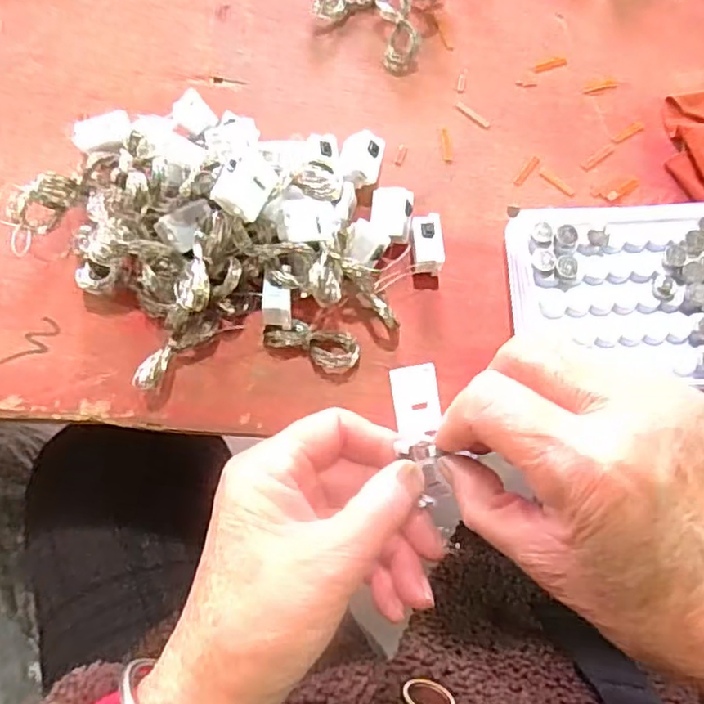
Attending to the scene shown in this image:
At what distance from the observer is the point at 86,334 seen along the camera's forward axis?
1.059 feet

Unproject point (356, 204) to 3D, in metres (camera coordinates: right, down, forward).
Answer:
(0.003, -0.079, 0.336)

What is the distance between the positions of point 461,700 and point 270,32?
0.374 metres

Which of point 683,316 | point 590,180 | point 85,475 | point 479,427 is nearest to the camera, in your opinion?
point 479,427

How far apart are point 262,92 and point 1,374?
20.3 centimetres

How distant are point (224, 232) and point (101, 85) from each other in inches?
5.92

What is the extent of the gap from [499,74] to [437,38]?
4.4 cm

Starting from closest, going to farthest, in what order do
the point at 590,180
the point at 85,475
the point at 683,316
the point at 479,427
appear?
the point at 479,427, the point at 683,316, the point at 590,180, the point at 85,475

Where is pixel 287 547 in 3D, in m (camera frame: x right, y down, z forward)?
(-0.021, 0.066, 0.216)

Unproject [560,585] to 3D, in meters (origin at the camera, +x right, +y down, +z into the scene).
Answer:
(0.070, 0.078, 0.208)

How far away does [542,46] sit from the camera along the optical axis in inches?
14.63

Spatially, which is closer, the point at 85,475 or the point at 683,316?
the point at 683,316

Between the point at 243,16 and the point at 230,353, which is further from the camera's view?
the point at 243,16

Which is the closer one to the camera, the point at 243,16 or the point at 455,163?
the point at 455,163

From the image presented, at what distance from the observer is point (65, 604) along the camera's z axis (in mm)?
381

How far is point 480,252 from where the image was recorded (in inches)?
12.97

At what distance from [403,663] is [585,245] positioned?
21.8 centimetres

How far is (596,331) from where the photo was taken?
29.2cm

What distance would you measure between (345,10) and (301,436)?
10.63 inches

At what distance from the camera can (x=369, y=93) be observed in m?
0.364

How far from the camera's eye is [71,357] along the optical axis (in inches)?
12.51

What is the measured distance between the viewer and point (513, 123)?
0.356m

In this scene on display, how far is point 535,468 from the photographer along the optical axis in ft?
0.629
